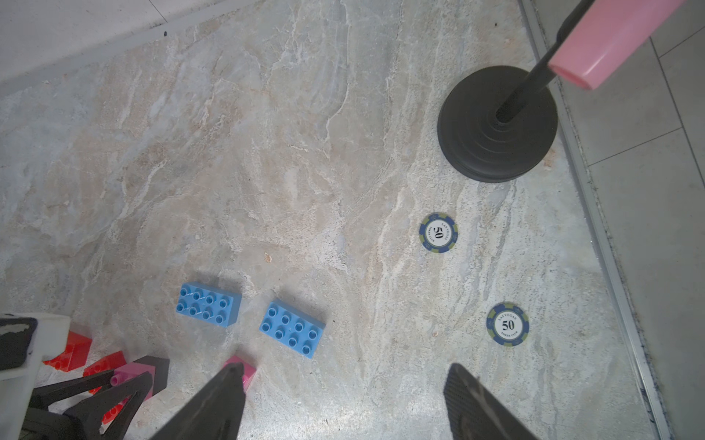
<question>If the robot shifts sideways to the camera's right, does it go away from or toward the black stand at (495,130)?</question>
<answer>Toward</answer>
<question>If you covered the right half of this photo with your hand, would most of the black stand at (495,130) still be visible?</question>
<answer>No</answer>
